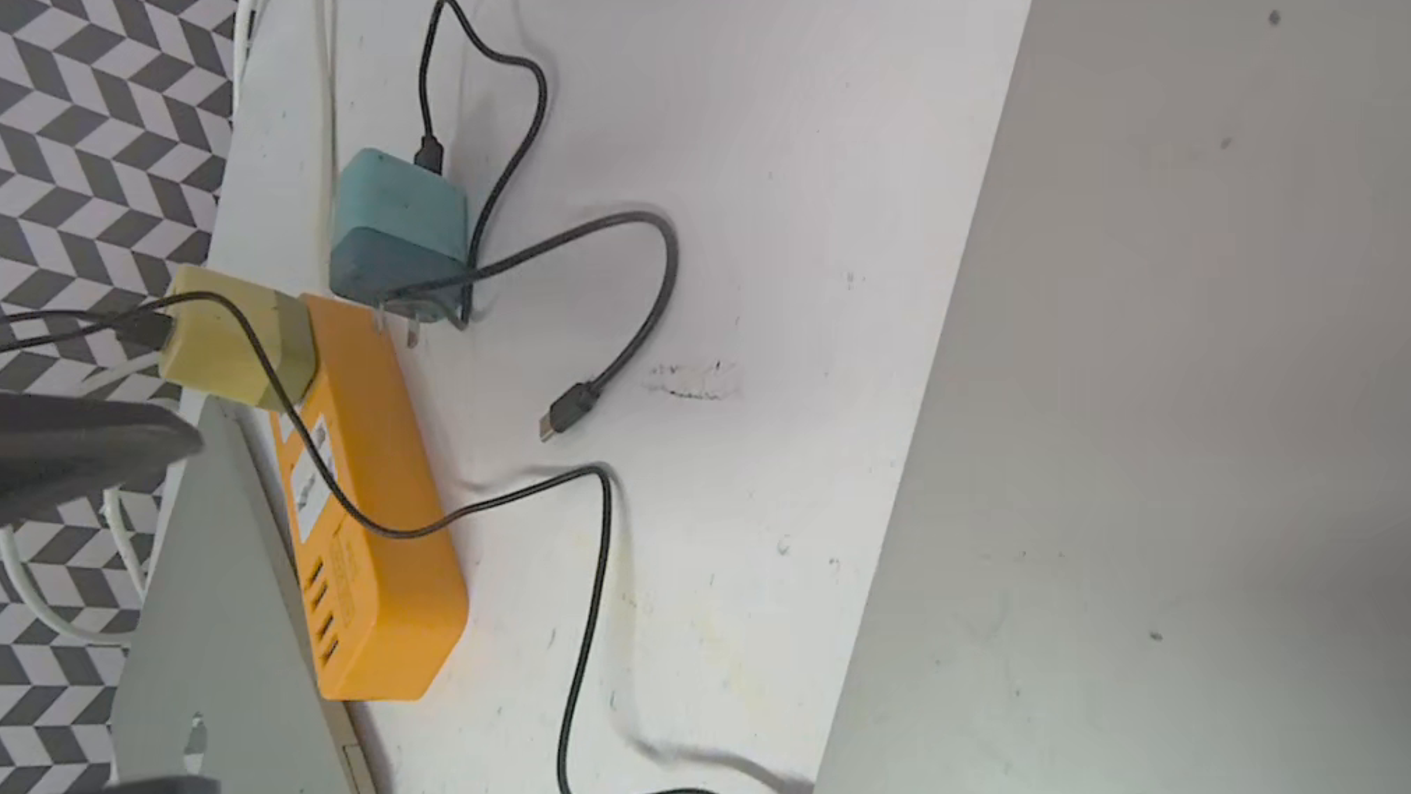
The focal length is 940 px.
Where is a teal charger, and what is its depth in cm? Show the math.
Location: (399, 211)
Edges: (332, 225), (467, 244)
Apparent size = sqrt((467 - 332)^2 + (244 - 225)^2) = 136 px
Physical size ≈ 4.4 cm
Distance from the camera = focal length * physical size / apparent size = 940 * 4.4 / 136 = 30.4 cm
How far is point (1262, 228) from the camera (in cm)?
14.4
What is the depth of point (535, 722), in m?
0.266
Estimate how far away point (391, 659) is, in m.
0.299
